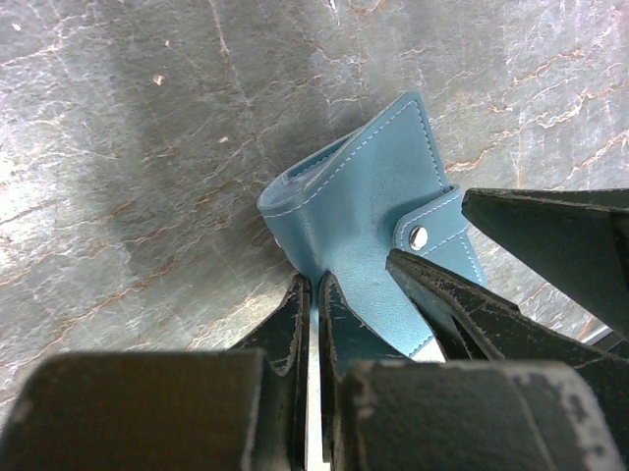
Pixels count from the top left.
point <314, 139> camera range ... 14.4cm
point <527, 200> depth from viewpoint ... 11.8cm
3D dist point <314, 139> to point <432, 319> ... 7.6cm
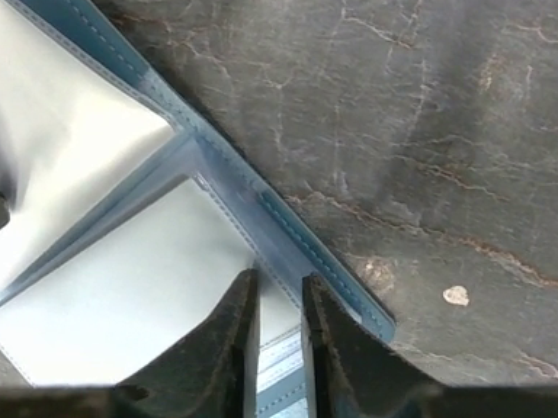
point <92, 112> camera range ... 14.6cm
point <233, 41> depth from viewpoint ... 14.4cm
3D dist point <526, 376> to point <534, 89> ... 8.4cm
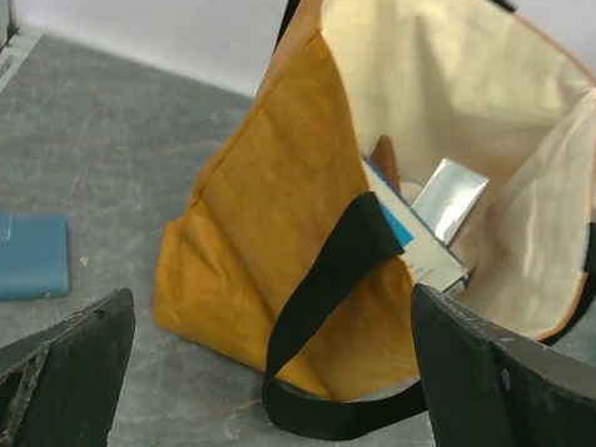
point <488, 440> camera range ... 9.5cm
point <218, 124> depth from viewpoint ... 62.7cm
3D dist point <124, 178> to point <465, 281> ... 36.2cm
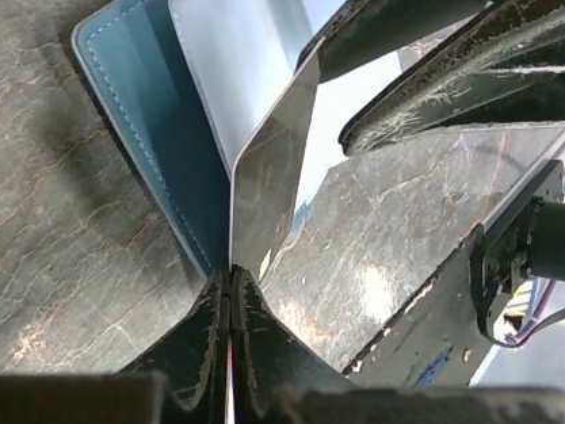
point <77, 94> camera range ... 14.0cm
point <134, 129> depth from viewpoint ... 15.2cm
3D dist point <236, 23> to point <309, 73> ... 3.5cm
